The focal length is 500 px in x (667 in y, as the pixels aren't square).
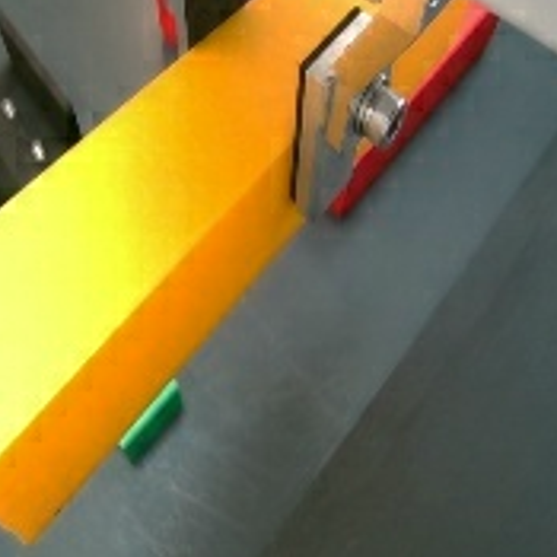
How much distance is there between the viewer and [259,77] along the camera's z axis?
0.463 ft

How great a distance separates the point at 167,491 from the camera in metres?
0.322

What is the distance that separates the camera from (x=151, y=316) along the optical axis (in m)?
0.114

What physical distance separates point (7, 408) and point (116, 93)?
388 mm

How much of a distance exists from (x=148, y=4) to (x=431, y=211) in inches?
12.46

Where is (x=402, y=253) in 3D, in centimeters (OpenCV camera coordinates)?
(9.7, -1.6, 40.1)

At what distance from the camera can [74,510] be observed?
12.32 inches

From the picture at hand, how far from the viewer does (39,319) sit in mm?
104

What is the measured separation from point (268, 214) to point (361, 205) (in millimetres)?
285

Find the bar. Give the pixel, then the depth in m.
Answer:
[112, 278], 0.109 m

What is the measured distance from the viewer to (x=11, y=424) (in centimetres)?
9.5

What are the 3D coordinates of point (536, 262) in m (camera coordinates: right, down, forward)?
(0.174, -0.009, 0.351)

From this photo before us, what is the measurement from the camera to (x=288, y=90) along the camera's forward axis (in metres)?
0.140

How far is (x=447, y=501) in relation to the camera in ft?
0.861

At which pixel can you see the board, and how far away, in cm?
(93, 240), 11.3 cm

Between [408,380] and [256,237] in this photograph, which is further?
[408,380]

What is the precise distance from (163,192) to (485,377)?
0.807 ft

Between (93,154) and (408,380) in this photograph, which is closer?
(93,154)

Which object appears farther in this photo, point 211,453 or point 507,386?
point 211,453
